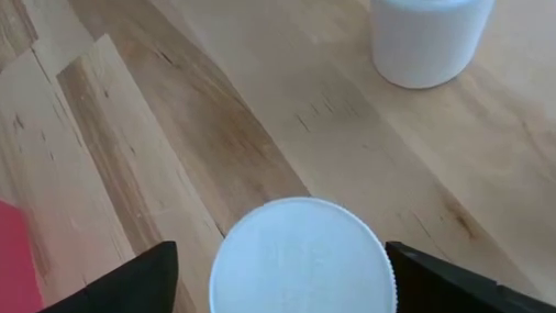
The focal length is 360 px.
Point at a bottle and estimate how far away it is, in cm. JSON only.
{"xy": [427, 28], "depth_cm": 11.4}
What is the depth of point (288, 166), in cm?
16.1
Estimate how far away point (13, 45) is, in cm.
25.2
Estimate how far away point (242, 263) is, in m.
0.088
